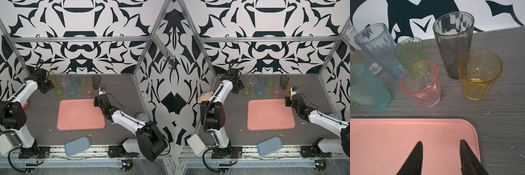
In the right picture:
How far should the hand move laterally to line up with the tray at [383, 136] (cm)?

14.5 centimeters to the left

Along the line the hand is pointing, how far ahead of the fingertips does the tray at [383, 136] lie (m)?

0.110 meters

